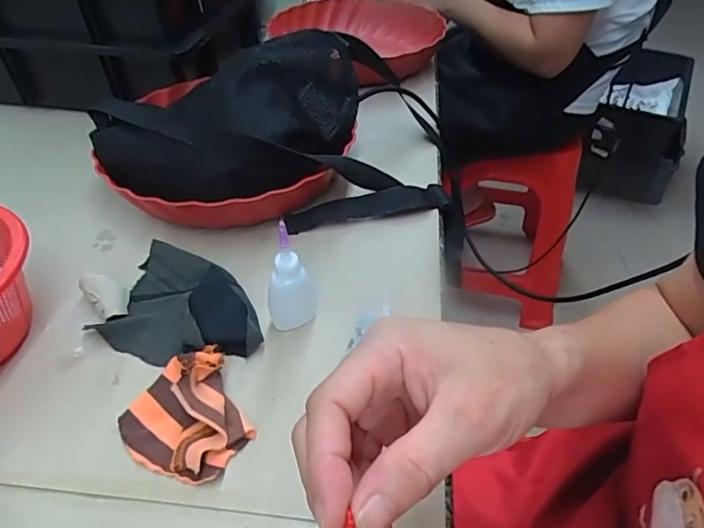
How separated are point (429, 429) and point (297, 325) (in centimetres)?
20.6

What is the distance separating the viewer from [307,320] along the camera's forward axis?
1.233 feet

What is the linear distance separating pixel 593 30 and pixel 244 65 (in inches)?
24.47

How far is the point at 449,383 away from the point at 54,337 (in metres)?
0.31

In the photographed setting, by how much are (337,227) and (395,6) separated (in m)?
0.48

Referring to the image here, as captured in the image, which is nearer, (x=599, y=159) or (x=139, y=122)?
(x=139, y=122)

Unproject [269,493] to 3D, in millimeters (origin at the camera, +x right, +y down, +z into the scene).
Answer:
(-47, 131, 287)

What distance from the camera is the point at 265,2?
2.516 feet

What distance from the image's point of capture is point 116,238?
0.45 meters

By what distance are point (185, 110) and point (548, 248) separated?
2.861 feet

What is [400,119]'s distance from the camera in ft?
1.79

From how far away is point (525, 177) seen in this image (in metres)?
1.01

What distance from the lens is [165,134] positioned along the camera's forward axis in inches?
16.67

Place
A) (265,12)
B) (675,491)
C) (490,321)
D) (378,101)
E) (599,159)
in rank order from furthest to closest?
1. (599,159)
2. (490,321)
3. (265,12)
4. (378,101)
5. (675,491)

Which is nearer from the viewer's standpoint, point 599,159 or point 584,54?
point 584,54

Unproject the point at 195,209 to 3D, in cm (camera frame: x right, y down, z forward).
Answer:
(-12.6, -4.4, 40.7)

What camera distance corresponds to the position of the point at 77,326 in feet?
1.21

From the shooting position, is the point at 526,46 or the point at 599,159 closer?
the point at 526,46

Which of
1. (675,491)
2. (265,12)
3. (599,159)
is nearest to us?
(675,491)

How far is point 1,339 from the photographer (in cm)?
34.7

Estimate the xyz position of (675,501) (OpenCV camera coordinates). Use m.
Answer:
(0.142, 0.104, 0.222)

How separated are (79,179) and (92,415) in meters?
0.44

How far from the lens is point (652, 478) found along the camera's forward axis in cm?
23.9
